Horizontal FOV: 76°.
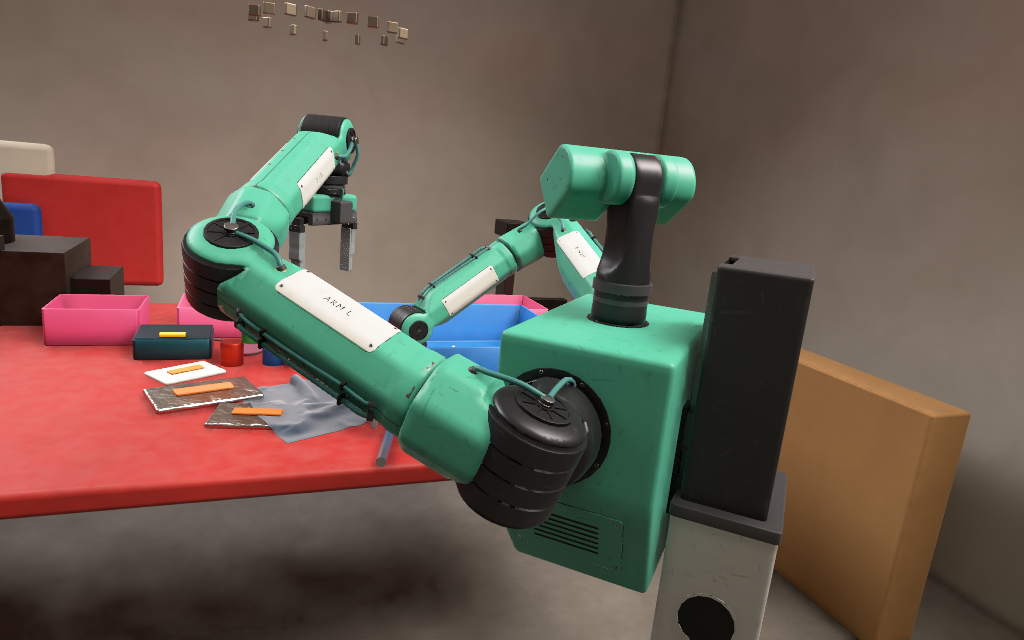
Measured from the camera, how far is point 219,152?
10.768ft

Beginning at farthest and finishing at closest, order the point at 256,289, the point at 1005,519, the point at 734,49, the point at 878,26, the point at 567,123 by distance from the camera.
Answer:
the point at 567,123
the point at 734,49
the point at 878,26
the point at 1005,519
the point at 256,289

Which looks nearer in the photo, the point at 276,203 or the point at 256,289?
the point at 256,289

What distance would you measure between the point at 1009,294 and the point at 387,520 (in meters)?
2.331

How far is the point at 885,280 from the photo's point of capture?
8.725 ft

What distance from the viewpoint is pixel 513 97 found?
3.740 metres

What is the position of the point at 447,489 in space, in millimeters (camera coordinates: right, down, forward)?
(-272, 715, 2770)

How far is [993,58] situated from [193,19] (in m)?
3.320

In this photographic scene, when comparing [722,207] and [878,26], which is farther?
[722,207]

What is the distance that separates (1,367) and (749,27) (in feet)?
11.353

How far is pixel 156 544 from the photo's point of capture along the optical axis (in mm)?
2210

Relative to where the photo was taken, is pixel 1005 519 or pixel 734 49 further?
pixel 734 49

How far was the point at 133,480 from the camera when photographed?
1.084m

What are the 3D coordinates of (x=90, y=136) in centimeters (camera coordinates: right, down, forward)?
(-197.3, -85.9, 307.6)

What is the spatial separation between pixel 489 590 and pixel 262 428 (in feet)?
3.743

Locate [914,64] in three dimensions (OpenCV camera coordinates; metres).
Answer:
(1.561, -0.991, 2.548)

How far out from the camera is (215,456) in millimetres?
1192

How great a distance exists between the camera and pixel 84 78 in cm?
301.3

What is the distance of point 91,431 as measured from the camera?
4.076ft

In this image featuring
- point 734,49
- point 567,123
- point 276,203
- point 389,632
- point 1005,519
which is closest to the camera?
point 276,203

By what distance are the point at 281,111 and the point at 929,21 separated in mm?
2881

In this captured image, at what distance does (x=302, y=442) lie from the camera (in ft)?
4.209

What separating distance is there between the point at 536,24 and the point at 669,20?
2.858 ft
